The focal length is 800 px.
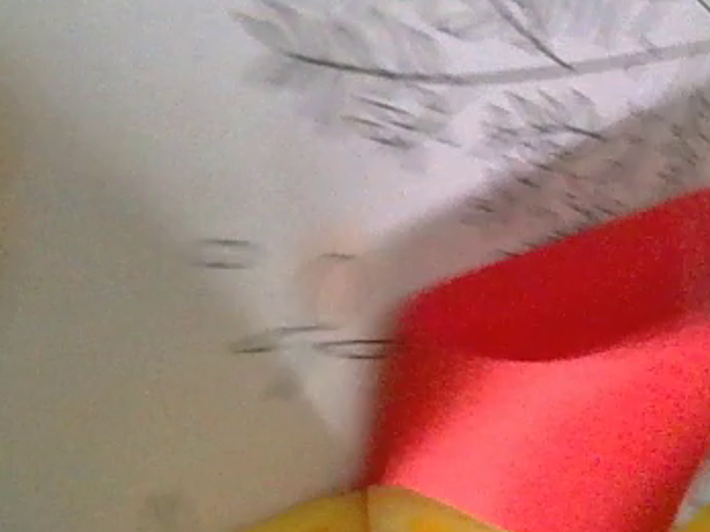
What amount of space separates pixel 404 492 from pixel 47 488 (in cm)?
4.0

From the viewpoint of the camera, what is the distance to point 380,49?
7.8cm

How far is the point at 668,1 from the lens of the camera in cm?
11.7

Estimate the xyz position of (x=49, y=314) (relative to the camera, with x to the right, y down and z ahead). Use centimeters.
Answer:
(-2.3, 0.4, 6.1)

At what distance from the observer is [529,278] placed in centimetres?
10.8

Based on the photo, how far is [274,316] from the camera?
7.8cm

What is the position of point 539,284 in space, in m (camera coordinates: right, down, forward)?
(0.025, 0.002, 0.110)

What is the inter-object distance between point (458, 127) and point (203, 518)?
0.050m

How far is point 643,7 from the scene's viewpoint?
4.43 inches

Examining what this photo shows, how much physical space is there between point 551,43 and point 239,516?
0.219ft

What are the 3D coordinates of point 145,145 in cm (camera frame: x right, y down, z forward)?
(-1.7, -1.0, 6.3)

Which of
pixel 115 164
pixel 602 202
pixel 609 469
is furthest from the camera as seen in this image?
pixel 609 469

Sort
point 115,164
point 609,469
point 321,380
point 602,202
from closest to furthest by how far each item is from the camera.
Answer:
point 115,164, point 321,380, point 602,202, point 609,469

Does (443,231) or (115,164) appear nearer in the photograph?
(115,164)

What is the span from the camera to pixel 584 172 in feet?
0.370

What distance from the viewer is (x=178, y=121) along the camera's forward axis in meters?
0.064

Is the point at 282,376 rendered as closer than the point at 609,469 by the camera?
Yes

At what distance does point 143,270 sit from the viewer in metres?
0.066

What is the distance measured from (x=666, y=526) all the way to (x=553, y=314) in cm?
8.4

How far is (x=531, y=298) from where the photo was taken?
109mm

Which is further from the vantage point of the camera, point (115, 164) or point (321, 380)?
point (321, 380)

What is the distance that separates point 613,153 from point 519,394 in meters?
0.038

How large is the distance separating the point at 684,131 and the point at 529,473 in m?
0.063
